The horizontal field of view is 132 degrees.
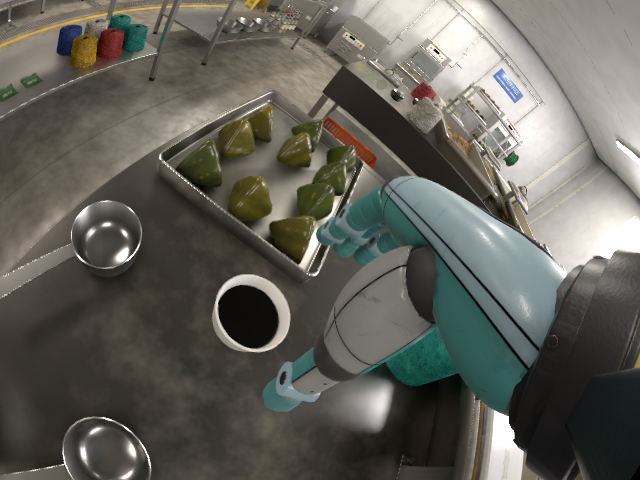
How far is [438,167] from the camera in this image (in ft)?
4.747

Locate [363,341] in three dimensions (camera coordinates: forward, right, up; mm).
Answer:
(94, 16, -36)

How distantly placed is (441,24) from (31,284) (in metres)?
5.767

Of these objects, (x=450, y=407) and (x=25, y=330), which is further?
(x=450, y=407)

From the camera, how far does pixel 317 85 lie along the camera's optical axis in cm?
300.0

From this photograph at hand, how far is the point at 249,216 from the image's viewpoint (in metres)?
0.408

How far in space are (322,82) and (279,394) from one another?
12.076ft

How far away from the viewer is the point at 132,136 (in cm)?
123.3

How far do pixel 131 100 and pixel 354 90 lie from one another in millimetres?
1398

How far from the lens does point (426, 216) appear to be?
9.5 cm

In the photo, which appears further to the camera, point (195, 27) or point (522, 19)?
point (522, 19)

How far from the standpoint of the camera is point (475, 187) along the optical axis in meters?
1.471

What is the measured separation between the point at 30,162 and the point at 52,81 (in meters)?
0.443

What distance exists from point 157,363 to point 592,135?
6744 millimetres

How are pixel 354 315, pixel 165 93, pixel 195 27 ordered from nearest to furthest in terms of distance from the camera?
pixel 354 315, pixel 165 93, pixel 195 27

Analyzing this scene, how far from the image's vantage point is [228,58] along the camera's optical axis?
7.303 feet

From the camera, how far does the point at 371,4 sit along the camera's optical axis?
3.735 meters

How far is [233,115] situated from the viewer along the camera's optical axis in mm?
505

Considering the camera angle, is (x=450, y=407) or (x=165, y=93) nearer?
(x=450, y=407)

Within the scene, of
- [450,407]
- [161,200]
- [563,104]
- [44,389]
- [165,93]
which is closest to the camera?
[44,389]

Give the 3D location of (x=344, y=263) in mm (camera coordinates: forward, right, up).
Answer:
(502, 45, -43)

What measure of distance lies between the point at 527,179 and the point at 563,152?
42.80 inches

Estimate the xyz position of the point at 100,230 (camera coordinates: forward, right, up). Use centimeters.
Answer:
(27.2, -27.6, 1.2)
